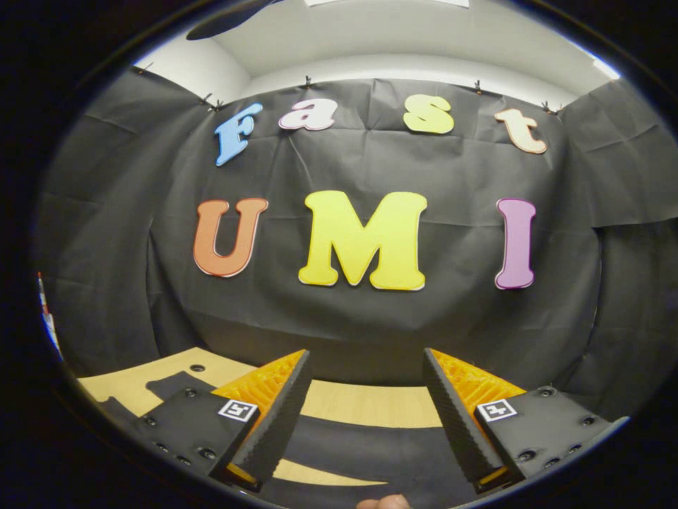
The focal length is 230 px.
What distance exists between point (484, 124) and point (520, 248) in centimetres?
68.2

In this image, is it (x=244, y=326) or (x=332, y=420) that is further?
(x=244, y=326)

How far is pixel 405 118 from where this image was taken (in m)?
0.780

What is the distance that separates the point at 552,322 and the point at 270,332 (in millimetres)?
968

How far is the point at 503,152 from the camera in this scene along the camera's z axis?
667 mm

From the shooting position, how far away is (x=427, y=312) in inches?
22.95

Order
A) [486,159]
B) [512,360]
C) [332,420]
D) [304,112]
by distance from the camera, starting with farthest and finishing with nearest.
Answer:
1. [304,112]
2. [486,159]
3. [512,360]
4. [332,420]

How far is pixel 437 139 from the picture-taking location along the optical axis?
28.44 inches

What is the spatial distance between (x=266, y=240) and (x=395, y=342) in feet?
1.736

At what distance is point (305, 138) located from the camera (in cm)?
79.1

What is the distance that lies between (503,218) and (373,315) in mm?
557

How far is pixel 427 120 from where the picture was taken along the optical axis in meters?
0.766

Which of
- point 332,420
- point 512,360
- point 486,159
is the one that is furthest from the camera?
point 486,159

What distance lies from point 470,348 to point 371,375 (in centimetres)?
31.9

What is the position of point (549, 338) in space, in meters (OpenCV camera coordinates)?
(0.728, 0.340, 0.487)

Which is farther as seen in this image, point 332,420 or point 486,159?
point 486,159

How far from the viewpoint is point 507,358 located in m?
0.536

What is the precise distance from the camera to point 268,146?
32.45 inches

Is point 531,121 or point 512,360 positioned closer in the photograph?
point 512,360

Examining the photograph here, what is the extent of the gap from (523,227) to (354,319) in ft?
2.174

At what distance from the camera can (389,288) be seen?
619 mm

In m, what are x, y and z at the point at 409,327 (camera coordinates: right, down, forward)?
(0.193, 0.232, 0.582)

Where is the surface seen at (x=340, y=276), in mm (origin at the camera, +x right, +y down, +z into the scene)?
(2, 70, 651)
